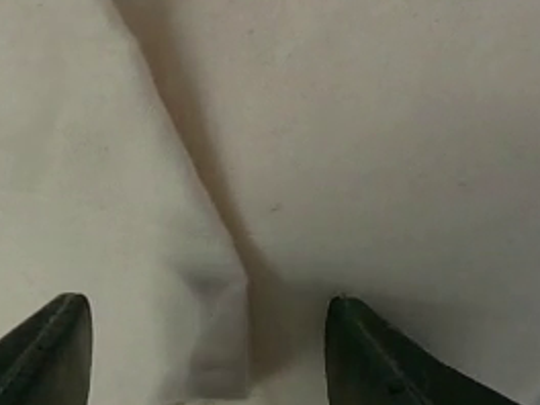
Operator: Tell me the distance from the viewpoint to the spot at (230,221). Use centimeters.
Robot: 17.8 centimeters
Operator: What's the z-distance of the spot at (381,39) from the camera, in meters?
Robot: 0.158 meters
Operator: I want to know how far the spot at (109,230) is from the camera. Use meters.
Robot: 0.187 meters
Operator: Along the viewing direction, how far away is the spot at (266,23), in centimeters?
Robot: 17.0 centimeters
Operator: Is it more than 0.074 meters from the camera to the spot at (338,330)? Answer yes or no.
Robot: yes
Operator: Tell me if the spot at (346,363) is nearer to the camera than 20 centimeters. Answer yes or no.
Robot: yes
